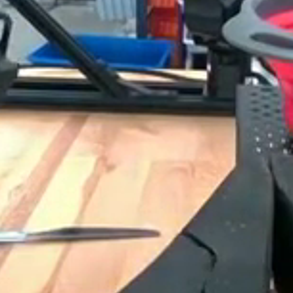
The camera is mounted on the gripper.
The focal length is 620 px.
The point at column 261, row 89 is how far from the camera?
19 in
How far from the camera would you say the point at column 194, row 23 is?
29 in
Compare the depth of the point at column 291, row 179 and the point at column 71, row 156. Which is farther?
the point at column 71, row 156
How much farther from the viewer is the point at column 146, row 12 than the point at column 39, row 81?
77 in
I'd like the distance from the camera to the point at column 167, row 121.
30 in
